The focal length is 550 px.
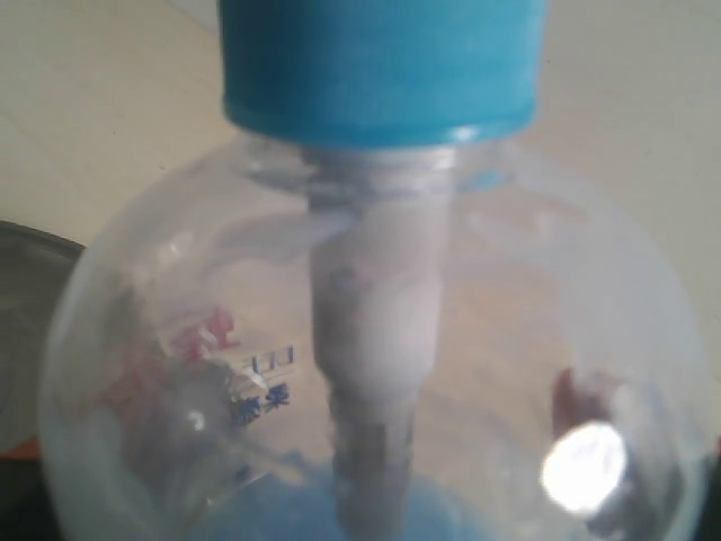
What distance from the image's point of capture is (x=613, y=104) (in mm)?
411

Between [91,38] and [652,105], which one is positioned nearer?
[652,105]

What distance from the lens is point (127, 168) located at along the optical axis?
1.157 feet

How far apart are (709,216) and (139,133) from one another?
1.344ft

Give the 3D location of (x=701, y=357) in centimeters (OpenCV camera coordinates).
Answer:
(26.5, 8.4, 43.5)

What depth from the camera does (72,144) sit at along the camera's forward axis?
0.349 m

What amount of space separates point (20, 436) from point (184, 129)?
0.267 meters

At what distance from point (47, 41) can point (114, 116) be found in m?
0.109

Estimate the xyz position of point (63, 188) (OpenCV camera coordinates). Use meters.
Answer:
(-0.166, -0.034, 0.315)

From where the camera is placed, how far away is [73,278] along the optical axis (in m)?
0.264

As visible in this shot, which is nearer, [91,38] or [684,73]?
[684,73]

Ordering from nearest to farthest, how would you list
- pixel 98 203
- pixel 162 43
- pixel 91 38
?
pixel 98 203 < pixel 91 38 < pixel 162 43

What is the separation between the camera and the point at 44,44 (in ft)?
1.411

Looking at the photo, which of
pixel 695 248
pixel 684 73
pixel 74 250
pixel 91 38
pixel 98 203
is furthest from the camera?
pixel 91 38

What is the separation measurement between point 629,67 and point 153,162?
13.23 inches

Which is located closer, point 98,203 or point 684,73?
point 98,203

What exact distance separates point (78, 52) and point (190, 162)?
0.153m

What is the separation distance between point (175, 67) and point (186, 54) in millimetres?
33

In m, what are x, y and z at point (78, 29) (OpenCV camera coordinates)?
(-0.235, -0.183, 0.470)

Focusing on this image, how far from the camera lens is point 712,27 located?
36.4 cm

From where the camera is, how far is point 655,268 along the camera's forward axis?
43.7 centimetres

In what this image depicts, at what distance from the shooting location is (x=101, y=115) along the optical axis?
38.7cm

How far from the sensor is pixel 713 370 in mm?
440
